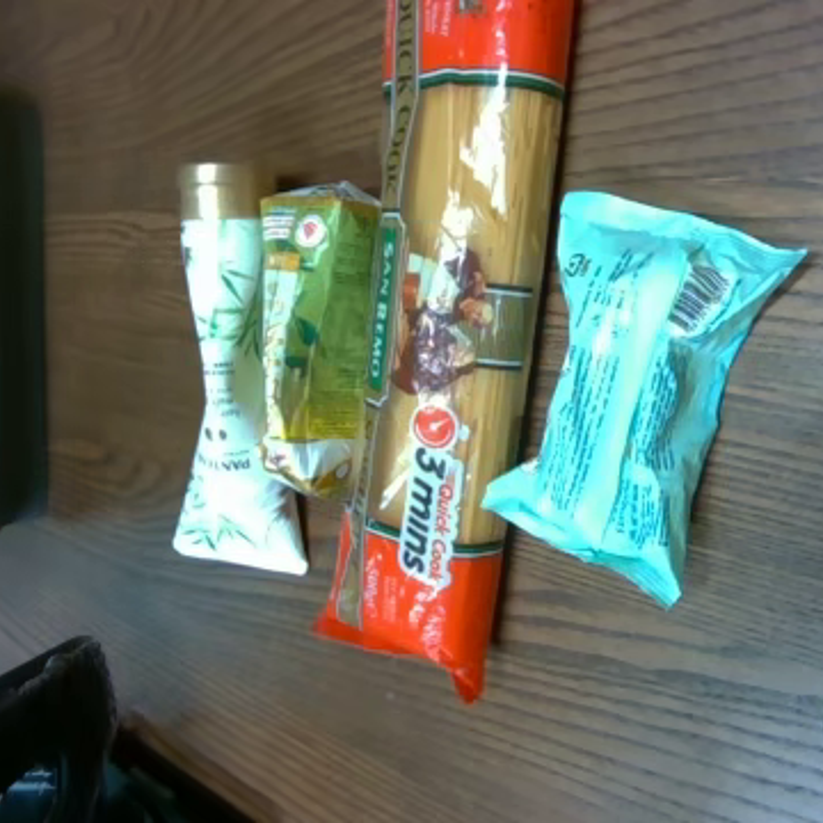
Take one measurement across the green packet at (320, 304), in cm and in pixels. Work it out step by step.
True size ≈ 13.8 cm
Edges: (320, 186), (320, 494)
Size in the image = 494 − 186 = 308 px
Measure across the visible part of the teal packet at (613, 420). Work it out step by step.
True size ≈ 12.8 cm
Edges: (565, 552), (688, 215)
Size in the image = √((688 − 565)² + (552 − 215)²) = 359 px
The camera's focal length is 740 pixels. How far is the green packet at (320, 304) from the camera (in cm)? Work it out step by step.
Depth = focal length × true size ÷ size in the image = 740 × 13.8 ÷ 308 = 33.2 cm
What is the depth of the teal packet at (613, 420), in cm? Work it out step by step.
Depth = focal length × true size ÷ size in the image = 740 × 12.8 ÷ 359 = 26.4 cm
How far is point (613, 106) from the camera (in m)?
0.28
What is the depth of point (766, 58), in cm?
24.6
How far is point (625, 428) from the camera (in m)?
0.25
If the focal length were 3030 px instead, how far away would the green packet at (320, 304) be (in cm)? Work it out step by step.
Depth = focal length × true size ÷ size in the image = 3030 × 13.8 ÷ 308 = 135.8 cm
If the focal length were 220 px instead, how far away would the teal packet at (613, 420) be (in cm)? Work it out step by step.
Depth = focal length × true size ÷ size in the image = 220 × 12.8 ÷ 359 = 7.8 cm
